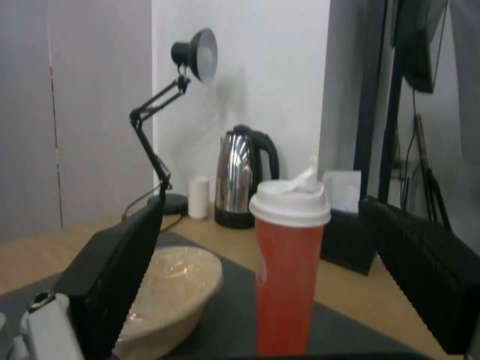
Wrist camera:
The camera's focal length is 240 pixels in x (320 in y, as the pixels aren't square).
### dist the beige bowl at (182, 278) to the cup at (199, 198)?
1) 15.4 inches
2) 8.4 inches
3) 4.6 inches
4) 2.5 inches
1) 15.4 inches

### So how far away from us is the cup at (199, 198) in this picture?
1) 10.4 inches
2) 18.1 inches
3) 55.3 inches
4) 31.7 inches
4) 31.7 inches

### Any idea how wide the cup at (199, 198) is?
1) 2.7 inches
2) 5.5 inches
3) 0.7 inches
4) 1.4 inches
1) 2.7 inches

